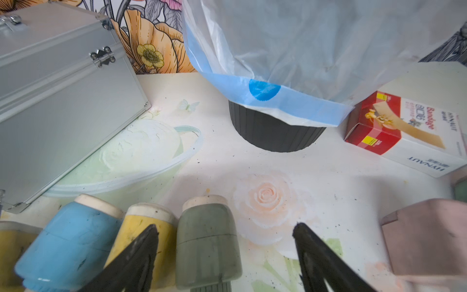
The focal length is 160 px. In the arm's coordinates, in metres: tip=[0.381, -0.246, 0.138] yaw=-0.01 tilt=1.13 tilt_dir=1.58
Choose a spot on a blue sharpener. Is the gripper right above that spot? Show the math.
Blue sharpener: at (71, 242)
Going straight down, the gripper lands at: (230, 247)
Gap right in the image ≈ -0.137 m
Gap up in the image ≈ 0.004 m
Image right, in the arm's axes = (cos(yaw), sin(yaw)) = (cos(-0.01), sin(-0.01)) = (1.000, -0.010)
Image up, in the arm's axes = (-sin(yaw), cos(yaw)) = (0.010, 1.000)
Move = gap right · image right + gap up · image up = -0.137 · (1.000, -0.010) + 0.004 · (0.010, 1.000) = (-0.137, 0.005) m
Goal = tip + move = (0.381, -0.246) + (-0.137, 0.005) = (0.244, -0.241) m
Distance to move = √((-0.137)² + 0.005²) = 0.137 m
Lined up (within 0.02 m)? 0.137 ≥ 0.02, so no
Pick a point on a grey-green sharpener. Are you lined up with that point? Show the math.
Grey-green sharpener: at (207, 240)
Going straight down, the gripper lands at: (230, 247)
Gap right in the image ≈ -0.020 m
Gap up in the image ≈ 0.004 m
Image right, in the arm's axes = (cos(yaw), sin(yaw)) = (cos(-0.01), sin(-0.01)) = (1.000, -0.010)
Image up, in the arm's axes = (-sin(yaw), cos(yaw)) = (0.010, 1.000)
Move = gap right · image right + gap up · image up = -0.020 · (1.000, -0.010) + 0.004 · (0.010, 1.000) = (-0.020, 0.004) m
Goal = tip + move = (0.381, -0.246) + (-0.020, 0.004) = (0.361, -0.242) m
Distance to move = √((-0.020)² + 0.004²) = 0.02040 m
Lined up (within 0.02 m)? 0.02040 ≥ 0.02, so no
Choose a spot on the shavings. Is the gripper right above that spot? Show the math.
Shavings: at (336, 196)
Going straight down, the gripper lands at: (230, 247)
Gap right in the image ≈ 0.152 m
Gap up in the image ≈ 0.070 m
Image right, in the arm's axes = (cos(yaw), sin(yaw)) = (cos(-0.01), sin(-0.01)) = (1.000, -0.010)
Image up, in the arm's axes = (-sin(yaw), cos(yaw)) = (0.010, 1.000)
Move = gap right · image right + gap up · image up = 0.152 · (1.000, -0.010) + 0.070 · (0.010, 1.000) = (0.153, 0.068) m
Goal = tip + move = (0.381, -0.246) + (0.153, 0.068) = (0.534, -0.178) m
Distance to move = √(0.153² + 0.068²) = 0.167 m
Lined up (within 0.02 m)? 0.167 ≥ 0.02, so no
